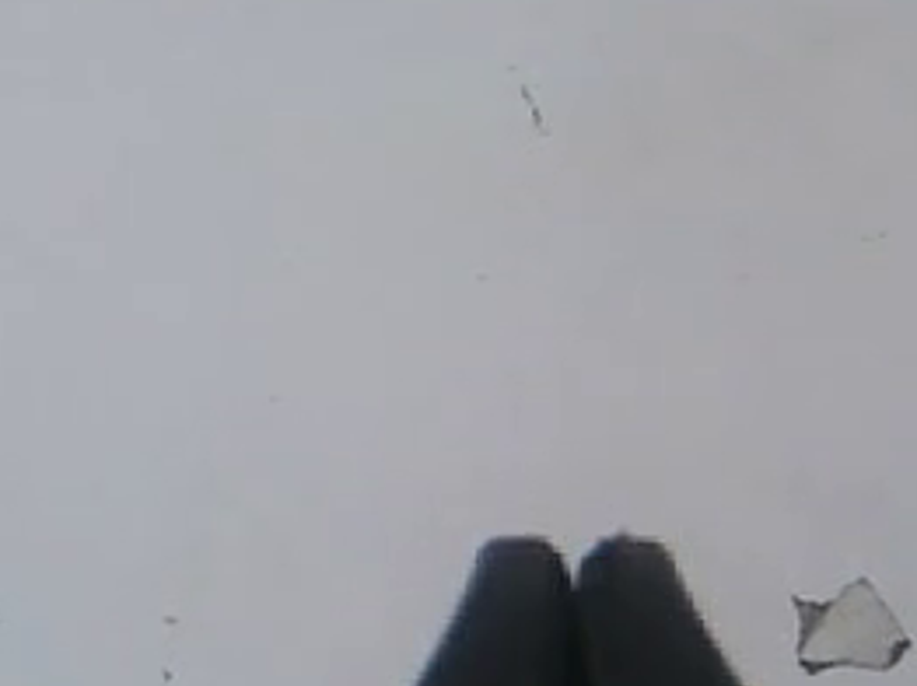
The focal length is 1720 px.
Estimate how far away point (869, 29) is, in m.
0.51
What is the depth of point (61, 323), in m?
0.44
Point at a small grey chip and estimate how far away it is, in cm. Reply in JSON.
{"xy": [845, 631], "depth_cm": 32.5}
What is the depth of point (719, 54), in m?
0.51
